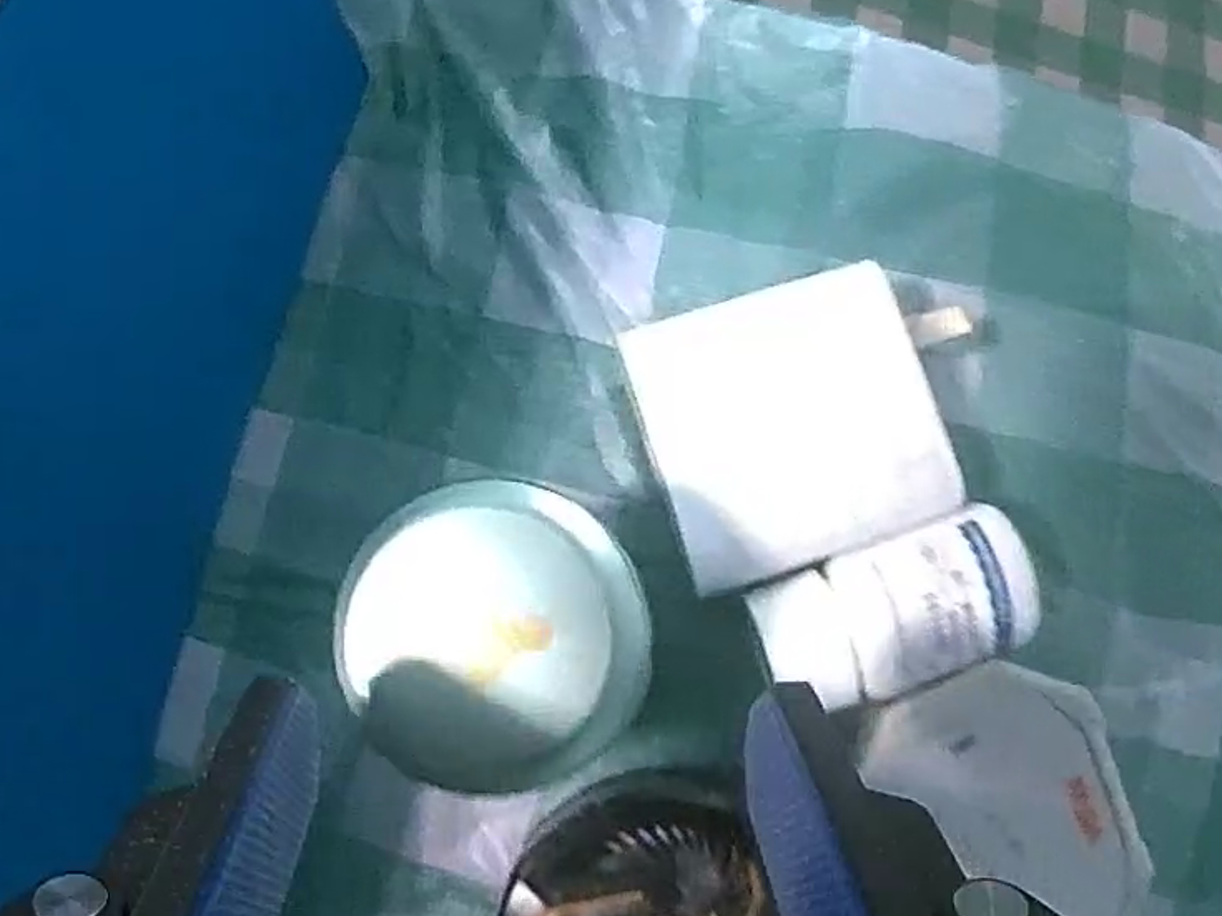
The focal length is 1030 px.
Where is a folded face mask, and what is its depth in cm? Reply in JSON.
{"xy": [1031, 788], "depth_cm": 15.7}
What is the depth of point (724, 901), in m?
0.15
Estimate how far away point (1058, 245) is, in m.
0.19
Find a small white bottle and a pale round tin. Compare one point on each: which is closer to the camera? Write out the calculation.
Small white bottle: at (915, 614), depth ≈ 16.2 cm
Pale round tin: at (491, 639), depth ≈ 13.2 cm
Compare the depths: 13.2 < 16.2
Closer: pale round tin
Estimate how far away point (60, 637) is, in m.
0.15
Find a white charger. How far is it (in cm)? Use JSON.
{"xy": [798, 456], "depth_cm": 16.8}
